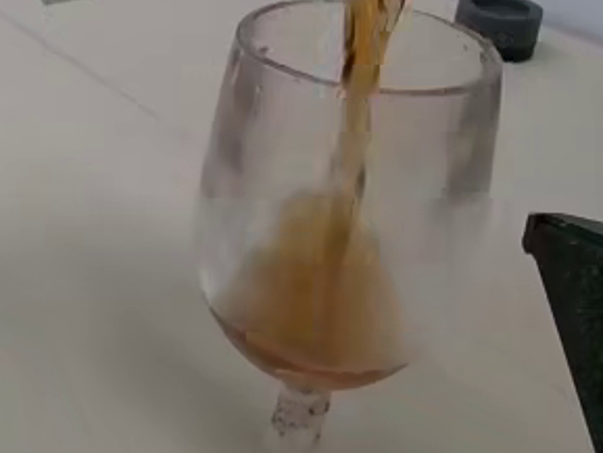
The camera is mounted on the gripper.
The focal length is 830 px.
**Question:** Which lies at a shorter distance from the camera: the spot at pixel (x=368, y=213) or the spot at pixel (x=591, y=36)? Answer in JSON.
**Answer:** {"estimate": "spot at pixel (x=368, y=213)"}

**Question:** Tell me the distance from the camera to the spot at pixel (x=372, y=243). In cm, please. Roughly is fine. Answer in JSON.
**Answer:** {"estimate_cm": 18}

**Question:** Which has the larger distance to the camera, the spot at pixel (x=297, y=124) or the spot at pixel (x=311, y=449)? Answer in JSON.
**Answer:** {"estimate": "spot at pixel (x=311, y=449)"}

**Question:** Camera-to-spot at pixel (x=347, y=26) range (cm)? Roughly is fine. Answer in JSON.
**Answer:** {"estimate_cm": 19}

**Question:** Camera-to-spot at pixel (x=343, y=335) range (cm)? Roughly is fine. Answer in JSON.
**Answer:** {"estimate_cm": 19}

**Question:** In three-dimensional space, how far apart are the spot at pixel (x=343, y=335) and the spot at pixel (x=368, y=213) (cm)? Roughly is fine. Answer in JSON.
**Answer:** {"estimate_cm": 3}

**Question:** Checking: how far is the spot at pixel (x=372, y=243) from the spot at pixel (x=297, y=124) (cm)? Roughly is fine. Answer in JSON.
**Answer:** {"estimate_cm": 3}

